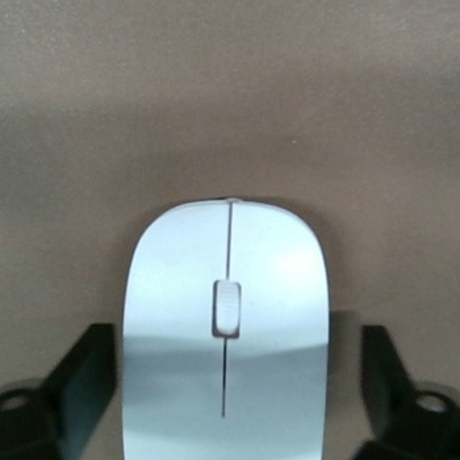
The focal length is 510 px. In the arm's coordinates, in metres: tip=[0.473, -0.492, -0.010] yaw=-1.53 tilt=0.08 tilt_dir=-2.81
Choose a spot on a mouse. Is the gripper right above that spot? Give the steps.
Mouse: pixel (226, 343)
Going straight down, the gripper lands at: (237, 362)
Error right in the image ≈ -0.001 m
Error up in the image ≈ 0.022 m
Image right, in the arm's axes = (cos(yaw), sin(yaw)) = (cos(-1.53), sin(-1.53)) = (0.041, -0.999)
Image up, in the arm's axes = (-sin(yaw), cos(yaw)) = (0.999, 0.041)
Move = error right × image right + error up × image up = -0.001 × (0.041, -0.999) + 0.022 × (0.999, 0.041) = (0.022, 0.002) m
New position = tip + move = (0.473, -0.492) + (0.022, 0.002) = (0.495, -0.490) m
Length of the move = √(0.022² + 0.002²) = 0.022 m
Lined up (within 0.02 m)? 0.022 ≥ 0.02, so no
